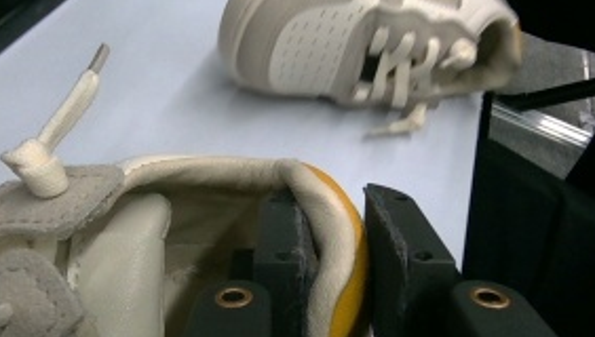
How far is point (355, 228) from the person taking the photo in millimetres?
95

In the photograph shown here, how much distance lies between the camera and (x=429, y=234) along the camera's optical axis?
8.4cm

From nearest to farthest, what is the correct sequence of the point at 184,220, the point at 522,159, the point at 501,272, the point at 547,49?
1. the point at 184,220
2. the point at 501,272
3. the point at 522,159
4. the point at 547,49

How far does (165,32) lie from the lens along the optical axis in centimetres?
25.5

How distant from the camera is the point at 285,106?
0.785 feet

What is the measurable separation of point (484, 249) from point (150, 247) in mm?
277

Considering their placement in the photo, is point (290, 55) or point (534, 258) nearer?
point (290, 55)

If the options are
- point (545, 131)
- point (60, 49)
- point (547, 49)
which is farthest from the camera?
point (547, 49)

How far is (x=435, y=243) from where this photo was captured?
81mm

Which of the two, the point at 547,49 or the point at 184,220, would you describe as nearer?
the point at 184,220

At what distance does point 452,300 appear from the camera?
7.0cm

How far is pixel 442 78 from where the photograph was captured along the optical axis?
233 mm

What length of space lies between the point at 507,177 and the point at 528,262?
6.4cm

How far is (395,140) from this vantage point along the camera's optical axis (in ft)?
0.791

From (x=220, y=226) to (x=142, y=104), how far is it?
11.0 cm

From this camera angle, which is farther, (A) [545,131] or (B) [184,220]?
(A) [545,131]

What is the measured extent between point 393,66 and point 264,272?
0.534 ft

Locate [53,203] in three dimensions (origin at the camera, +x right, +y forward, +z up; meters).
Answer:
(-0.050, 0.094, -0.007)

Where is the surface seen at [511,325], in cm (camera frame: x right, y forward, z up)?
(3.0, 6.3, -2.2)

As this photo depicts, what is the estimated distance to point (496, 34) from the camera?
0.234 metres

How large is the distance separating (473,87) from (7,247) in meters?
0.231

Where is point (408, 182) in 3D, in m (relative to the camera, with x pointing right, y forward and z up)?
(0.054, 0.226, -0.007)
